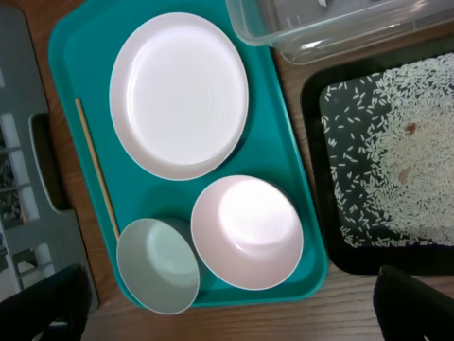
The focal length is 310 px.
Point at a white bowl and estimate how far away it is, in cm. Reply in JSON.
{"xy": [247, 231], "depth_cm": 35.2}
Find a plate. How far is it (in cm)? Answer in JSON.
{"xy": [178, 81], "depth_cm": 36.0}
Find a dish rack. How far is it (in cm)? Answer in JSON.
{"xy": [1, 226], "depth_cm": 38.9}
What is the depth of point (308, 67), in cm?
30.2
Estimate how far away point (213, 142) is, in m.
0.353
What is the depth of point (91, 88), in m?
0.421
